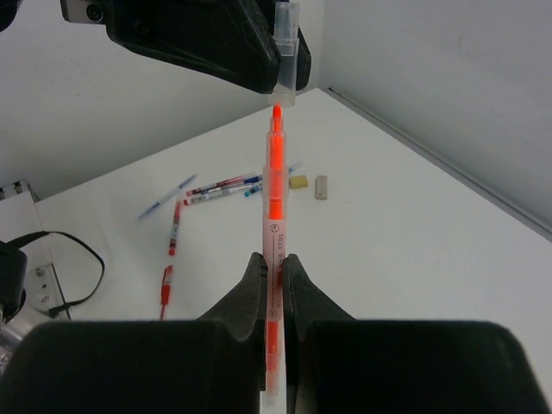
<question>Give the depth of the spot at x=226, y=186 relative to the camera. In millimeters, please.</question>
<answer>~649 millimeters</answer>
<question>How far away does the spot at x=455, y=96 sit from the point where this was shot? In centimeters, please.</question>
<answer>~67.5 centimeters</answer>
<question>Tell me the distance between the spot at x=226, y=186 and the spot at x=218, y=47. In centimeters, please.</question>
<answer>~53.0 centimeters</answer>
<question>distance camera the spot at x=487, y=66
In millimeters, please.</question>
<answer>~604 millimeters</answer>
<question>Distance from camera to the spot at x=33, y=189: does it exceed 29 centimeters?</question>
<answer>Yep</answer>
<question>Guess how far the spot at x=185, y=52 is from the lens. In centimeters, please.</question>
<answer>~13.9 centimeters</answer>
